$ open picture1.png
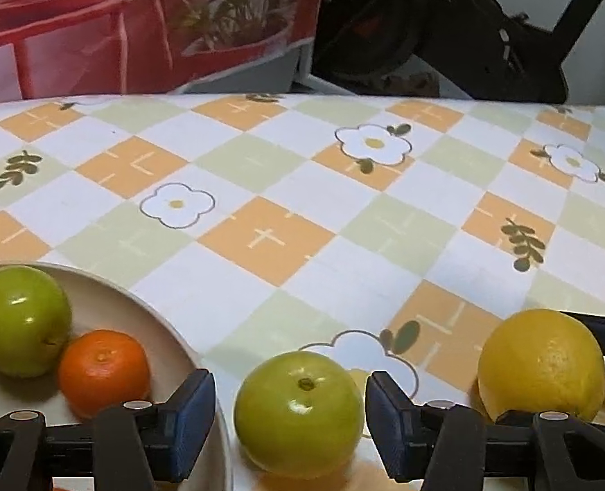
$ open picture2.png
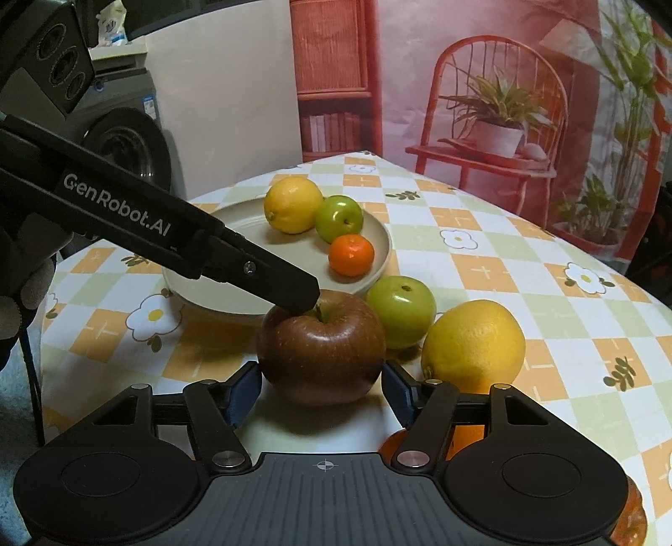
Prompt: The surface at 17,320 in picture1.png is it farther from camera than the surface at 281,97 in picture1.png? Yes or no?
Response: no

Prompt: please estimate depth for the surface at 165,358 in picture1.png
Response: Maybe 19.9 cm.

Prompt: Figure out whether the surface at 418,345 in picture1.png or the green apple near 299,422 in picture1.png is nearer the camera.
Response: The green apple near 299,422 in picture1.png, by the look of it.

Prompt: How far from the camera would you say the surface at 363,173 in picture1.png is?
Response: Depth: 34.5 cm.

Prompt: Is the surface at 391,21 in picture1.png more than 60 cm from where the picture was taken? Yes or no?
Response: yes

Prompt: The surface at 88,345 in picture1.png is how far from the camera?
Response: 18.4 cm.

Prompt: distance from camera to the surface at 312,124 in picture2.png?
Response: It's 72.0 cm away.

